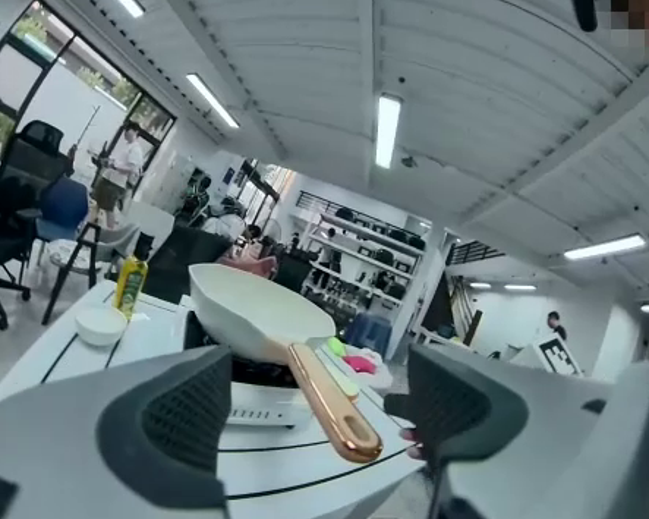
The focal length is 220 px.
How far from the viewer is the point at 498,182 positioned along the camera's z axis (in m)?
2.287

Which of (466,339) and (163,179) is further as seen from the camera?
(466,339)

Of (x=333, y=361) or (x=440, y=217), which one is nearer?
(x=333, y=361)

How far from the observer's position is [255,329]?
0.901 feet

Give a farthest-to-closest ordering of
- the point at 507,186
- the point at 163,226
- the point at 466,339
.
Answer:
the point at 466,339 → the point at 507,186 → the point at 163,226

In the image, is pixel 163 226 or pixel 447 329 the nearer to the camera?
pixel 163 226

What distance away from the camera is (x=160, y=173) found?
3.183m

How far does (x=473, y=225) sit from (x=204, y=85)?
473.5 centimetres

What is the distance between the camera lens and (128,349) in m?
0.317

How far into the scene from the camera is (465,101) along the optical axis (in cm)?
151.2

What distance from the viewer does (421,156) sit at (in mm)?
2427

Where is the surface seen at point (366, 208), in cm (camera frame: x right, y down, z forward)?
(84.8, -100.2, 428.3)

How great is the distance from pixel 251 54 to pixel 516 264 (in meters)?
5.862

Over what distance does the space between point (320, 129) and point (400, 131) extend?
3.983 feet

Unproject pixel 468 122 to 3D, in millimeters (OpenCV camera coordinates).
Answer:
(1422, -1326, 1721)

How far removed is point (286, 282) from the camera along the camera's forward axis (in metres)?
3.172

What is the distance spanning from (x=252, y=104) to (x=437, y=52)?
2690 millimetres

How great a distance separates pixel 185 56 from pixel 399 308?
4912 millimetres

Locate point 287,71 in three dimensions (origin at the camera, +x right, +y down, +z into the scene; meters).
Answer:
(-0.413, -2.112, 1.983)

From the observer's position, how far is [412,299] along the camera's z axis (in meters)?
3.486

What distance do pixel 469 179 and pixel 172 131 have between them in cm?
487.6

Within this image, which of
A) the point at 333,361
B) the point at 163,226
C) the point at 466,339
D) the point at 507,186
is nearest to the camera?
the point at 333,361

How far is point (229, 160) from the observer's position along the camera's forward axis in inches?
165.13
